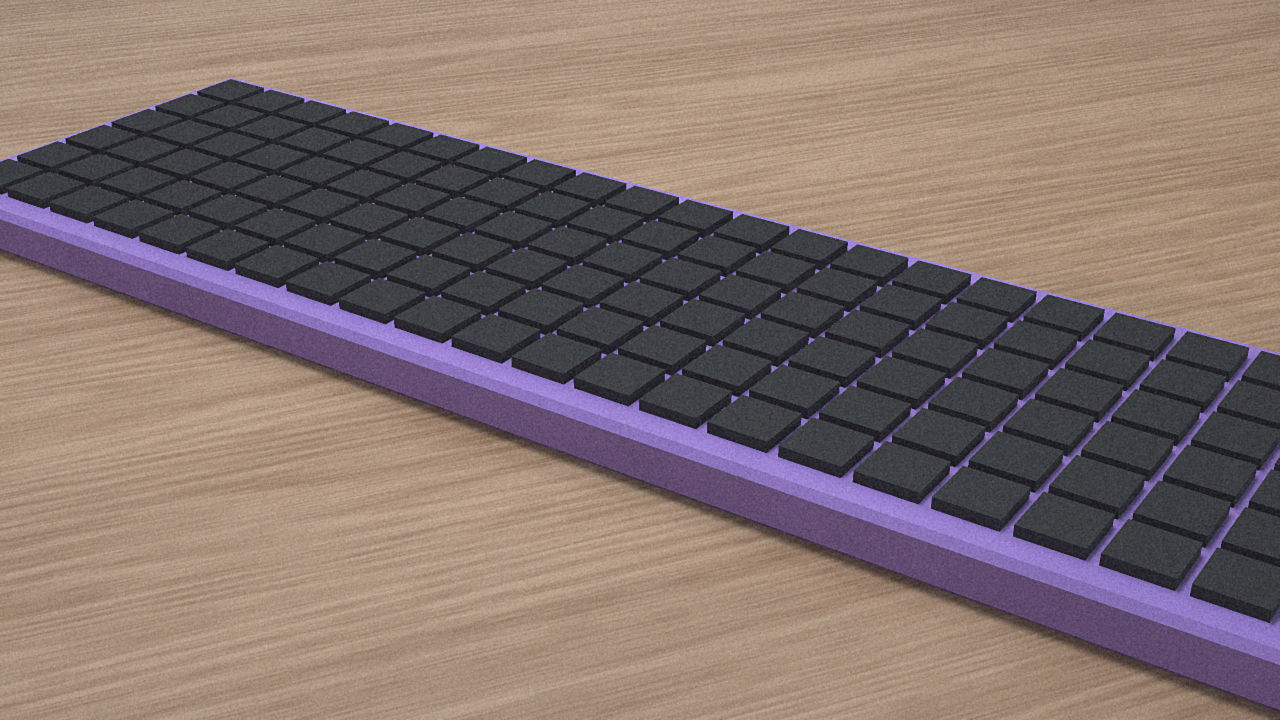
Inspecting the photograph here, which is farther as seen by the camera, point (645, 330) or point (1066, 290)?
point (1066, 290)

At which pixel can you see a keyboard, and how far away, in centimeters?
(713,359), 43.7 centimeters

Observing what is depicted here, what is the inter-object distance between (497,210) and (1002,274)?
0.150m

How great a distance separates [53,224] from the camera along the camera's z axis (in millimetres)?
513

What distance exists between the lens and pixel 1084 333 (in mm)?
455

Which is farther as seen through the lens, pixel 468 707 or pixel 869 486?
pixel 869 486

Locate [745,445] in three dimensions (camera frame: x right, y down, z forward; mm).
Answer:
(24, 20, 405)

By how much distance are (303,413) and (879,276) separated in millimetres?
158

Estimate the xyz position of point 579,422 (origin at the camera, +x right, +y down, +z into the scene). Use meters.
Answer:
(-0.014, 0.015, 0.419)

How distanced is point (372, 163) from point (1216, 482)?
0.283 m

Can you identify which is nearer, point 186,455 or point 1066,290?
point 186,455

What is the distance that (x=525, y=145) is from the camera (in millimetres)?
614

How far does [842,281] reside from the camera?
0.478m

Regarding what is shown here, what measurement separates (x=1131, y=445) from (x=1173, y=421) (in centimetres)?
1.7

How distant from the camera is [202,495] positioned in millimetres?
410

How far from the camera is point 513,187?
0.535 meters

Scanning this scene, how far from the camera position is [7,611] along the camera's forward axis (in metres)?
0.369

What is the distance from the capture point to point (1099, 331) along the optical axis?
1.486 feet
